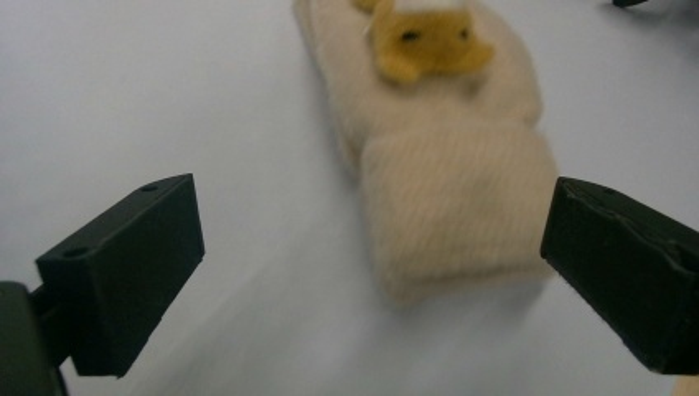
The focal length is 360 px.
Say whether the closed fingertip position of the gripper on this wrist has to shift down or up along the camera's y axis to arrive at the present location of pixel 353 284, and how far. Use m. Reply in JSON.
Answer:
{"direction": "down", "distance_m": 0.032}

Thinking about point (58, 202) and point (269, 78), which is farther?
point (269, 78)

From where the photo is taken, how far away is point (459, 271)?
117 millimetres

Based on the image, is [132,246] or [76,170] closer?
[132,246]

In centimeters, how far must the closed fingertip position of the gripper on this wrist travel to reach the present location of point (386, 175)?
1.6

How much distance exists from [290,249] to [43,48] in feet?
0.520

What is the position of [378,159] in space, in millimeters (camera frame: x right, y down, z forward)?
(10, -14, 127)

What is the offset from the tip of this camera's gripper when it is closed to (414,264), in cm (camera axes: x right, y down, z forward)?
(1.1, 1.9, 0.3)

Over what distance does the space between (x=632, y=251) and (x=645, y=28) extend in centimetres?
24.4

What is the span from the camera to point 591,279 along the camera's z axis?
74mm

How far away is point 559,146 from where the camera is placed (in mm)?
183

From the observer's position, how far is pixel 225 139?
16.3 centimetres

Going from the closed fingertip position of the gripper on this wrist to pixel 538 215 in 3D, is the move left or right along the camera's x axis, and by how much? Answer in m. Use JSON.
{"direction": "right", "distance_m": 0.053}

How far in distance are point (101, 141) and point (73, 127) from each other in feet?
0.048

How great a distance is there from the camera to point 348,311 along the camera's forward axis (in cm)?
13.9

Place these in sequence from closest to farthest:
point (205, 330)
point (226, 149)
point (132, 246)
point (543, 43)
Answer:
1. point (132, 246)
2. point (205, 330)
3. point (226, 149)
4. point (543, 43)

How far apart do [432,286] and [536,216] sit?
0.042 meters

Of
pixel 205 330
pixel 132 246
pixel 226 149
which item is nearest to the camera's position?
pixel 132 246

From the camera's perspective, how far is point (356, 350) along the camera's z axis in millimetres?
133

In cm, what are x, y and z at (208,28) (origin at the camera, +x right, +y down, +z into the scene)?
(-7.5, -9.0, 18.9)

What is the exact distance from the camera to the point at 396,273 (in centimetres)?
11.7

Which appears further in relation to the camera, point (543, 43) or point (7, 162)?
point (543, 43)

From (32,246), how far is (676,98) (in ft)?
1.074

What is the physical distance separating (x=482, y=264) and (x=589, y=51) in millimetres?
174

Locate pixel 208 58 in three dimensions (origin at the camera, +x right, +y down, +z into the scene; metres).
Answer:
(-0.072, -0.071, 0.181)

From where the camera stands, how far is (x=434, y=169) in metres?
0.124

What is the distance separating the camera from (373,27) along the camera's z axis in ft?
0.464
